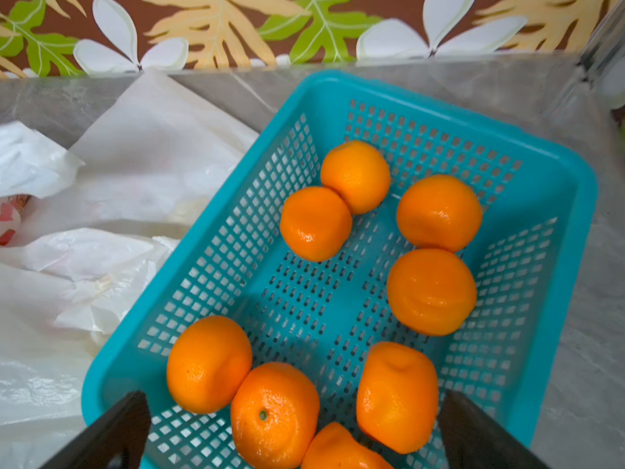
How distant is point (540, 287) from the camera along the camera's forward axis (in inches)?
8.21

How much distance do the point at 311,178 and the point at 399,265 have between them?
0.149 meters

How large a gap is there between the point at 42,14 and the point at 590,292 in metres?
0.811

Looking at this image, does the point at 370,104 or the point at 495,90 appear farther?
the point at 495,90

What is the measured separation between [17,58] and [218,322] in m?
0.670

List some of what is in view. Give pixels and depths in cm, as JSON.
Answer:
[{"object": "teal basket", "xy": [562, 191], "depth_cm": 24.4}]

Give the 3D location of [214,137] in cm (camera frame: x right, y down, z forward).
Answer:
(-12.9, -11.9, 38.7)

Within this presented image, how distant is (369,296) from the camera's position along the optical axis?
1.007 feet

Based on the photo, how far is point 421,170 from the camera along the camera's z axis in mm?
318

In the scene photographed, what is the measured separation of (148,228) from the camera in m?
0.364

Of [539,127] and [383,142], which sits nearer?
[383,142]

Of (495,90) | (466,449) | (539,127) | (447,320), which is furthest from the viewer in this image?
(495,90)

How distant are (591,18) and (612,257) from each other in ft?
1.053

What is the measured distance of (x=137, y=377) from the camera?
8.32 inches

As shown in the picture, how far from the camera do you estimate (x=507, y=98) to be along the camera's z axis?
42.3cm

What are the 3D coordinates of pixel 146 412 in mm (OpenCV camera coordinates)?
(-52, 52, 91)

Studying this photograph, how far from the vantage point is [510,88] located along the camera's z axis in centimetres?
42.9

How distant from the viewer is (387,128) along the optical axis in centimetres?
30.6
